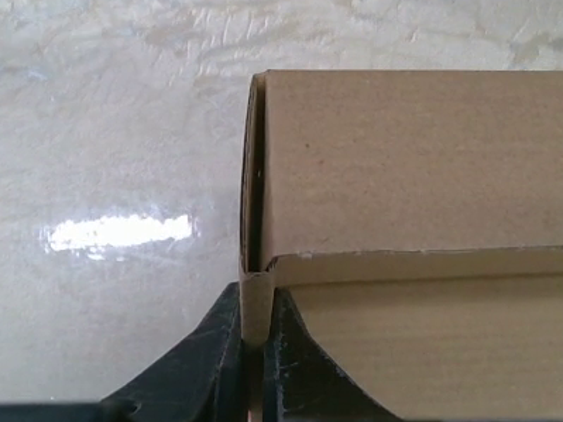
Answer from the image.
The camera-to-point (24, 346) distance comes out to 20 cm.
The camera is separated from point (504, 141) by 10 cm.
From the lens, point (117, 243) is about 20 cm away.
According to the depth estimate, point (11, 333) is 20 cm from the camera.
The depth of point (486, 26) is 21 cm.
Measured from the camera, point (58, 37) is 21 cm away.
